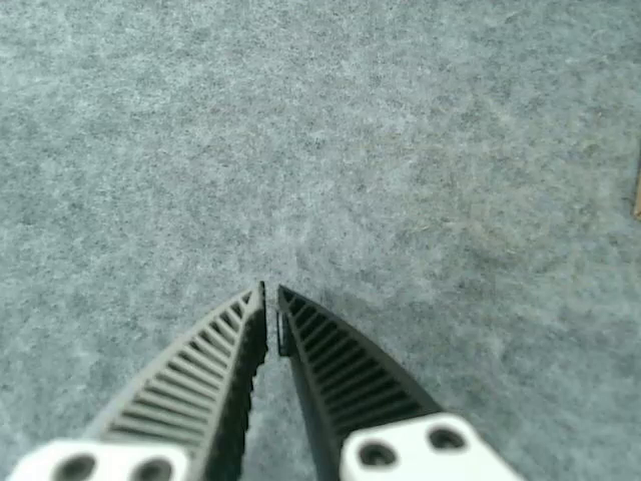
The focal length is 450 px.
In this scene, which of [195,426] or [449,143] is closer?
[195,426]

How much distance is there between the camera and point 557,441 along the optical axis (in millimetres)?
145

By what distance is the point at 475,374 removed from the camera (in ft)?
0.497

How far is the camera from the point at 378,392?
0.296 feet

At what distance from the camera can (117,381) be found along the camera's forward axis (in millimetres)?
152

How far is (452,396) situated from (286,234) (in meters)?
0.079

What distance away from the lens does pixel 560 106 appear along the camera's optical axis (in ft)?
0.602

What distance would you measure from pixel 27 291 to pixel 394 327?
0.131 metres

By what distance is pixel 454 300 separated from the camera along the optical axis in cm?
15.9

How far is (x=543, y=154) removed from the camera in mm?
177

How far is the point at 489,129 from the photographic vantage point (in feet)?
0.592

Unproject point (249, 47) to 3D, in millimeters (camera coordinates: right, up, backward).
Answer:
(-30, 84, -196)

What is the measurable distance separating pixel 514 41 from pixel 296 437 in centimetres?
18.0

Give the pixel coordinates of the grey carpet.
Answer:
[301,120]

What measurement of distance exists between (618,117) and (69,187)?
0.219m

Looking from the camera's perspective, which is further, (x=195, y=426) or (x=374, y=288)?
(x=374, y=288)

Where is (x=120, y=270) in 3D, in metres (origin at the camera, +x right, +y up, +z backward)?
(-0.071, -0.010, -0.164)
